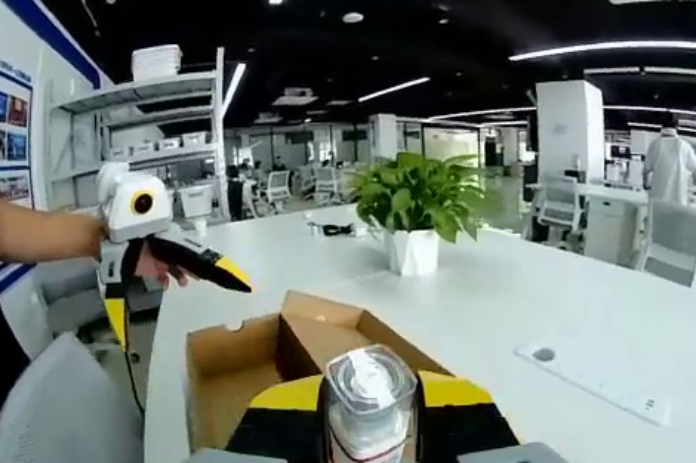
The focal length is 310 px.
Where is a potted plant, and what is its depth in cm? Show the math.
Location: (418, 197)
Opposite edges: (383, 227), (477, 184)
Apparent span = sqrt((477 - 383)**2 + (227 - 184)**2) = 103 px
Physical span ~ 26.2 cm
Depth = focal length * physical span / apparent span = 310 * 26.2 / 103 = 78.9 cm
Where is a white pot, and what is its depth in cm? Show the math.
Location: (410, 249)
Opposite edges: (388, 253), (437, 253)
Apparent span = 437 - 388 = 49 px
Physical span ~ 13.0 cm
Depth = focal length * physical span / apparent span = 310 * 13.0 / 49 = 82.2 cm
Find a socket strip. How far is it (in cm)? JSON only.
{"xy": [599, 386], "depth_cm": 33.7}
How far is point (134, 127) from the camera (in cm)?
300.5
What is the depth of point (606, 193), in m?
2.518
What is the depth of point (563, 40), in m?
2.920
